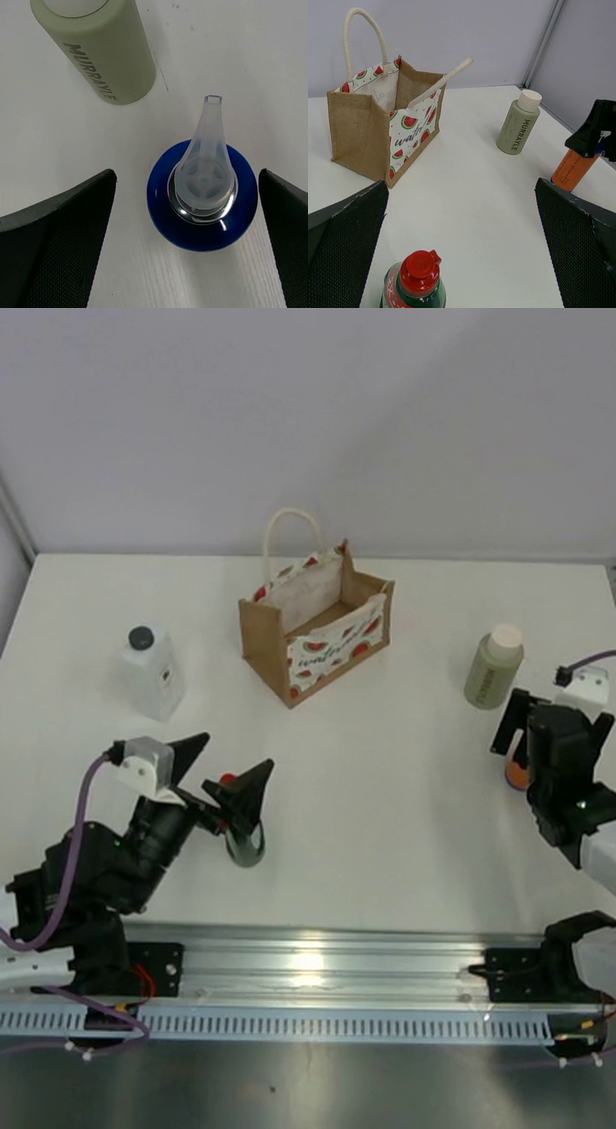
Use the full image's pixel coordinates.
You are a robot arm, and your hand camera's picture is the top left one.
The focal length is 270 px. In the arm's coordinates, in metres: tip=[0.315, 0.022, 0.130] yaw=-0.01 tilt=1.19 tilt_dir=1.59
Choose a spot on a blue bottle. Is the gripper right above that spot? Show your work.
Blue bottle: at (197, 228)
Where the gripper would land: (187, 174)
Offset right in the picture ~ 0.006 m
Offset up in the picture ~ -0.029 m
Picture right, in the arm's axes = (cos(yaw), sin(yaw)) = (cos(-0.01), sin(-0.01)) = (1.000, -0.010)
Picture up, in the arm's axes = (-sin(yaw), cos(yaw)) = (0.010, 1.000)
Move = offset right * picture right + offset up * picture up = 0.006 * (1.000, -0.010) + (-0.029) * (0.010, 1.000) = (0.006, -0.029) m
New position = tip + move = (0.315, 0.022) + (0.006, -0.029) = (0.321, -0.007) m
Distance to move = sqrt(0.006**2 + (-0.029)**2) = 0.030 m
Lined up (within 0.02 m)? 0.030 >= 0.02, so no
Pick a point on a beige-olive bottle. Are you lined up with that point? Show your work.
Beige-olive bottle: at (104, 52)
Where the gripper would land: (187, 174)
Offset right in the picture ~ -0.062 m
Offset up in the picture ~ 0.093 m
Picture right, in the arm's axes = (cos(yaw), sin(yaw)) = (cos(-0.01), sin(-0.01)) = (1.000, -0.010)
Picture up, in the arm's axes = (-sin(yaw), cos(yaw)) = (0.010, 1.000)
Move = offset right * picture right + offset up * picture up = -0.062 * (1.000, -0.010) + 0.093 * (0.010, 1.000) = (-0.061, 0.094) m
New position = tip + move = (0.315, 0.022) + (-0.061, 0.094) = (0.254, 0.116) m
Distance to move = sqrt((-0.061)**2 + 0.094**2) = 0.112 m
Lined up (within 0.02 m)? 0.112 >= 0.02, so no
